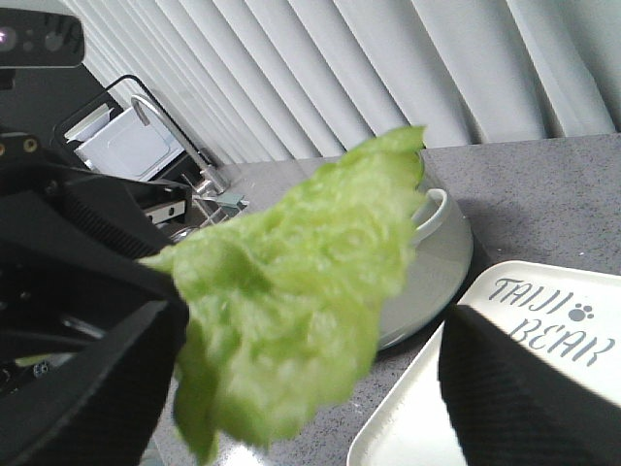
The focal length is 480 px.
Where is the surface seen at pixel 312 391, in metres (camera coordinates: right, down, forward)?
(0.001, 0.033, 0.091)

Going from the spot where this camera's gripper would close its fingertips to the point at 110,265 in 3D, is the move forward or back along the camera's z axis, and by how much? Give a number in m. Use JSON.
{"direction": "forward", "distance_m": 0.021}

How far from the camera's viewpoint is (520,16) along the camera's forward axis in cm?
55.8

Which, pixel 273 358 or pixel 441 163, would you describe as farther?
pixel 441 163

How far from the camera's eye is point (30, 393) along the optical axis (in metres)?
0.075

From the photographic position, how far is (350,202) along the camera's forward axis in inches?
4.27

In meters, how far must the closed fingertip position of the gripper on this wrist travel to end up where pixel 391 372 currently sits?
0.400

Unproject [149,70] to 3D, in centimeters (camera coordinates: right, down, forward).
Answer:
(-50.4, -46.8, 152.2)

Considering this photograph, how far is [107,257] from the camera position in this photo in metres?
0.144

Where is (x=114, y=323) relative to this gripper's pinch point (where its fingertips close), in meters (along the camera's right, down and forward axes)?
(-0.059, 0.002, 0.025)

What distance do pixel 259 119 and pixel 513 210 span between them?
829 mm

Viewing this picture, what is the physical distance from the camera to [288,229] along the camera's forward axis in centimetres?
11.9

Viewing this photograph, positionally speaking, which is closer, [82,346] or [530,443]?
[530,443]

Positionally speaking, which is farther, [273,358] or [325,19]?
[325,19]

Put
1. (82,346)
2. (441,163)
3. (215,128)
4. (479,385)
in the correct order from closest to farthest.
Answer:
1. (479,385)
2. (82,346)
3. (441,163)
4. (215,128)

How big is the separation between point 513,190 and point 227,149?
3.716 ft

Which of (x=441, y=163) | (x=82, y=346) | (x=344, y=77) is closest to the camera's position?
(x=82, y=346)

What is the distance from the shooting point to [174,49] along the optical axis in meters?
1.302

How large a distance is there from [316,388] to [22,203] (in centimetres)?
11.9

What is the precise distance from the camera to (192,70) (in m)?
1.322

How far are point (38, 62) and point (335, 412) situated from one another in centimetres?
42.2

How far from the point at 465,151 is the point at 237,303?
716 millimetres

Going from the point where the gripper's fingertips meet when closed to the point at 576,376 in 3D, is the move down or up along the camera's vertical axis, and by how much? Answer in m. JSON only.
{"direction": "down", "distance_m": 0.091}

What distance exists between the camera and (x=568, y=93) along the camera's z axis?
590 mm

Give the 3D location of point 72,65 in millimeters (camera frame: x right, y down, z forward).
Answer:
(-101, -65, 205)

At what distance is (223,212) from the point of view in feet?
4.336

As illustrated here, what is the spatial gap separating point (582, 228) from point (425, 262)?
170 millimetres
